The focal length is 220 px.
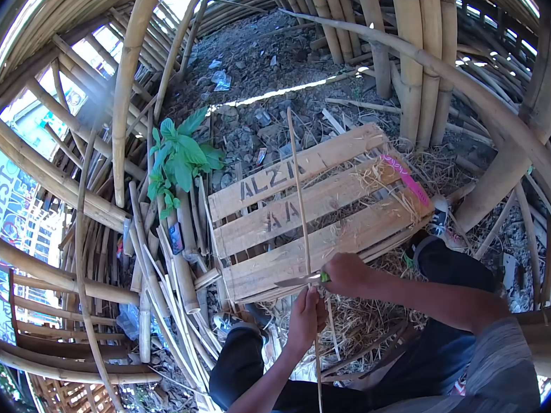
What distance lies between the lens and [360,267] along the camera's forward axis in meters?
0.361

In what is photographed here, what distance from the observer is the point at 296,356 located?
1.000ft

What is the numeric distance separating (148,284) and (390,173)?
1217 mm

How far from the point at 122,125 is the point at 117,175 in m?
0.370

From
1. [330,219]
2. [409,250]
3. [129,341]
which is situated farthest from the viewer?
[129,341]

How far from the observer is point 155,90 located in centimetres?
191.5

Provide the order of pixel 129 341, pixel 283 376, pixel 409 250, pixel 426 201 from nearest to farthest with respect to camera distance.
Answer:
pixel 283 376 → pixel 426 201 → pixel 409 250 → pixel 129 341

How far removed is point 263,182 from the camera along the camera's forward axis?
0.641 meters

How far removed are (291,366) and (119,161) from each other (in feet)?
3.352

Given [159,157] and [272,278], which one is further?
[159,157]

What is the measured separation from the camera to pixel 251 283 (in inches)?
21.01

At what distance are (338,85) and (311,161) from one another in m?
1.005

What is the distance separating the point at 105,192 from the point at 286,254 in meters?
1.501

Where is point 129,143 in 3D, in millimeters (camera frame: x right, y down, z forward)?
(-1341, -567, 1585)

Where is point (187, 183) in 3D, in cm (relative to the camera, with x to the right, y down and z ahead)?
(-45.5, -11.7, 104.7)

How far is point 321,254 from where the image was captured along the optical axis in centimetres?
50.9

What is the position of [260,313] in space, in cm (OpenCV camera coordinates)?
(-6.2, 45.1, 83.4)

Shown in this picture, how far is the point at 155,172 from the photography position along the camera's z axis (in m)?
1.100

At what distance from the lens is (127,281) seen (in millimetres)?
1212

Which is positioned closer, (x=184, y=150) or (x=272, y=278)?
(x=272, y=278)

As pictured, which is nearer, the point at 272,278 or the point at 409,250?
the point at 272,278

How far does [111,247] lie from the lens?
4.201 feet

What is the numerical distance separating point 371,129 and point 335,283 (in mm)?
486
